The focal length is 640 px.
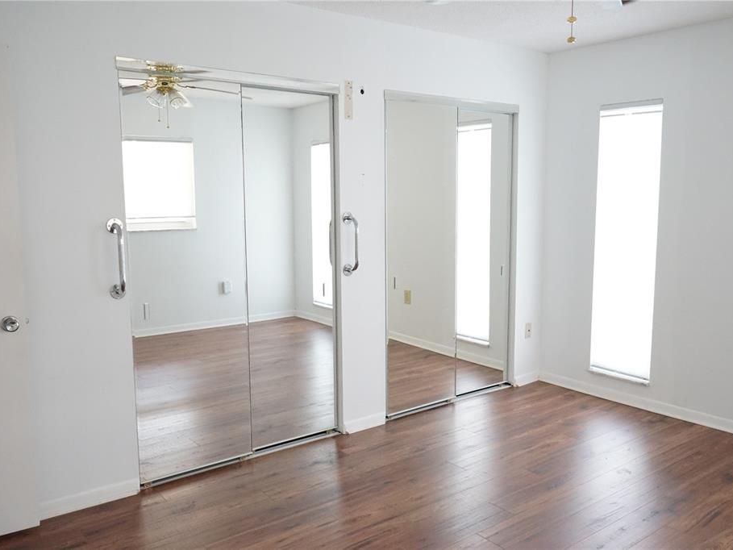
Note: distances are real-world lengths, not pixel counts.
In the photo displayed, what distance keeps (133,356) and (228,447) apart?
0.74 m

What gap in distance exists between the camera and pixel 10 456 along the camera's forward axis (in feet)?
8.61

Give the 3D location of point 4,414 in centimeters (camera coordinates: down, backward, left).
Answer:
(57, -261, 146)

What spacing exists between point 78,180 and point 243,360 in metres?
1.21

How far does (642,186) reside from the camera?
406 cm

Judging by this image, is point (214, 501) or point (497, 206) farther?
point (497, 206)

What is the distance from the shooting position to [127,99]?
2.90m

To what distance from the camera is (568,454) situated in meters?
3.41

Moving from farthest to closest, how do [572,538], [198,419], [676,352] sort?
1. [676,352]
2. [198,419]
3. [572,538]

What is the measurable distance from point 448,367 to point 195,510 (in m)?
2.00

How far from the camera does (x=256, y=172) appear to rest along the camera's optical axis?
337 centimetres

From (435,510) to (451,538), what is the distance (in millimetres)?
242

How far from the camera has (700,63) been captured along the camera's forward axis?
370 centimetres

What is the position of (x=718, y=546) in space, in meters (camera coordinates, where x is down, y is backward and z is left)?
(1.09, -2.52, -1.42)

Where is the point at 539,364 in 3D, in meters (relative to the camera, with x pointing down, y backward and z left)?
(0.68, -4.80, -1.31)

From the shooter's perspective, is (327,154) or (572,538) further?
(327,154)

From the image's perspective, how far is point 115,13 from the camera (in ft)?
9.23

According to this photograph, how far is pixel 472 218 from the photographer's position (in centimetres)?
434

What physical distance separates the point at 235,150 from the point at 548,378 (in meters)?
2.88

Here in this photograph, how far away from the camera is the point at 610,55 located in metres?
4.14

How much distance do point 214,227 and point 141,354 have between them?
0.72 meters

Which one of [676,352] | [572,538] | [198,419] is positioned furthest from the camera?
[676,352]

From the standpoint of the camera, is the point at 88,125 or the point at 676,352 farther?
the point at 676,352
